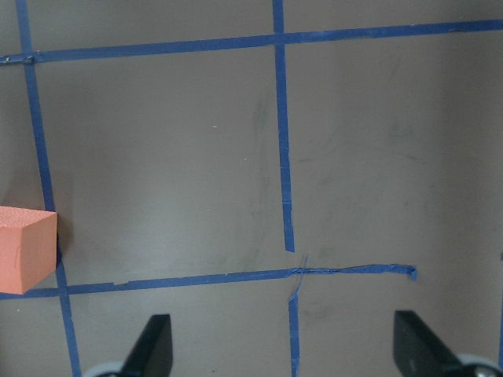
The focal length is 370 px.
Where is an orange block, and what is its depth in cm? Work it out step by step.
Pixel: (27, 229)
Opposite edges: (28, 210), (28, 289)
Span in the image = 289 − 210 = 79 px
Physical span ≈ 7.7 cm
Depth = focal length × physical span / span in the image = 370 × 7.7 / 79 = 36.1 cm
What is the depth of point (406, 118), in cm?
36.5
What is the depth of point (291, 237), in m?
0.384
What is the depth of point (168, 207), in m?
0.376
